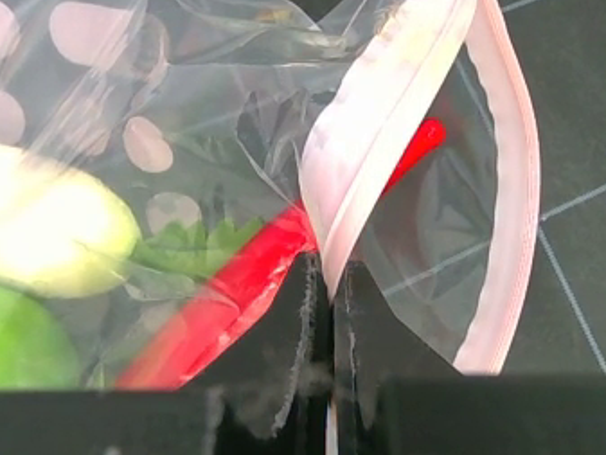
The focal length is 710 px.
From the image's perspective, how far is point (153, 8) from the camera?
1.130ft

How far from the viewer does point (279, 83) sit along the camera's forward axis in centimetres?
34.1

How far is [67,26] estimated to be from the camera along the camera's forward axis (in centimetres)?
34.0

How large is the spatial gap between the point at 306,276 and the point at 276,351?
0.124 ft

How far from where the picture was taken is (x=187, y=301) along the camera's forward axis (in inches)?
12.30

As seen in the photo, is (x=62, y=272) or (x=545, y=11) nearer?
(x=62, y=272)

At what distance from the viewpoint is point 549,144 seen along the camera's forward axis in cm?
35.6

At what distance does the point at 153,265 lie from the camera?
1.047 ft

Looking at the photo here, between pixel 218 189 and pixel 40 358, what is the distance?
10.4cm

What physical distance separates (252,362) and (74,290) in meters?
0.241

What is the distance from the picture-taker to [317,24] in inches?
13.85

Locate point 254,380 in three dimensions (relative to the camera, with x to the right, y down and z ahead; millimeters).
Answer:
(-6, 18, 86)

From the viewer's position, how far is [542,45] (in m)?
0.364

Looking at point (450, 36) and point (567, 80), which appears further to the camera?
point (567, 80)

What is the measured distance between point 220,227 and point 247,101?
6.4cm

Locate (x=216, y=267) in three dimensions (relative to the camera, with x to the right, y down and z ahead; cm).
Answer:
(-3.7, 1.7, 31.4)

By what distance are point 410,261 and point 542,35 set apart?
144mm

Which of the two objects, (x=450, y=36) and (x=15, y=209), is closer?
(x=450, y=36)

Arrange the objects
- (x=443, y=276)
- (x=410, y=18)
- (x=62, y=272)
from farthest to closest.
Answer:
(x=443, y=276), (x=62, y=272), (x=410, y=18)

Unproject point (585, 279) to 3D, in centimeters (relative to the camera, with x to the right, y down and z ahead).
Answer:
(14.1, 2.6, 34.7)

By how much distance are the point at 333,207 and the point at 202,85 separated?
0.748ft

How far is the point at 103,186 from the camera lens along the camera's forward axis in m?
0.327

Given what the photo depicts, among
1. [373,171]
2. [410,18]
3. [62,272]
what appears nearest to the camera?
[373,171]
